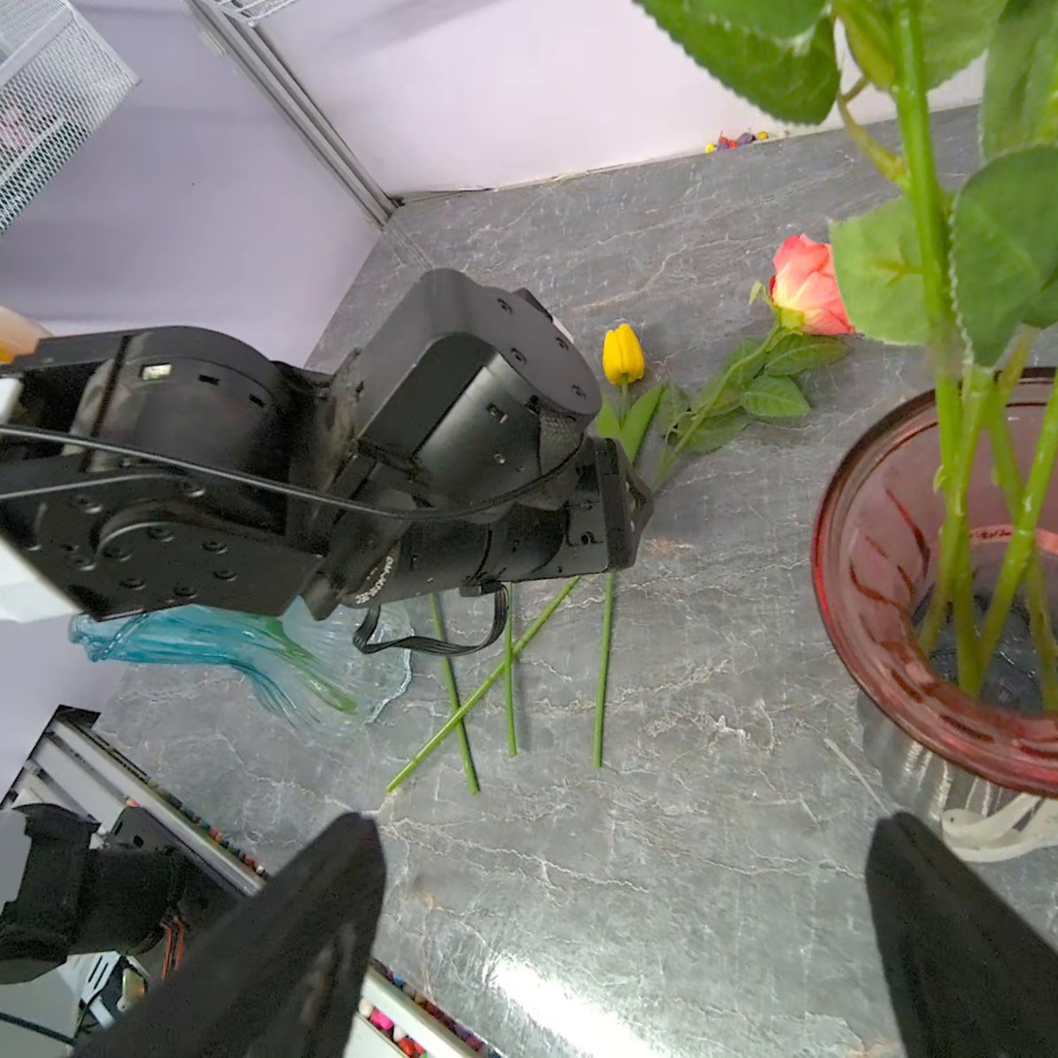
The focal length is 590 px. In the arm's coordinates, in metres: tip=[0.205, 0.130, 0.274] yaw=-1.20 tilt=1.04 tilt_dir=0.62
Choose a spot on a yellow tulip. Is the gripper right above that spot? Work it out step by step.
Yellow tulip: pixel (623, 354)
Spot straight below the gripper: (821, 880)
Gap right in the picture ~ -0.096 m
Gap up in the picture ~ 0.344 m
Picture right, in the arm's axes = (cos(yaw), sin(yaw)) = (cos(-1.20), sin(-1.20)) = (0.362, -0.932)
Picture up, in the arm's axes = (-sin(yaw), cos(yaw)) = (0.932, 0.362)
Move = gap right * picture right + gap up * picture up = -0.096 * (0.362, -0.932) + 0.344 * (0.932, 0.362) = (0.286, 0.214) m
Target = tip + move = (0.205, 0.130) + (0.286, 0.214) = (0.491, 0.344) m
Distance to move = sqrt(0.286**2 + 0.214**2) = 0.357 m
Lined up (within 0.02 m)? 0.357 >= 0.02, so no
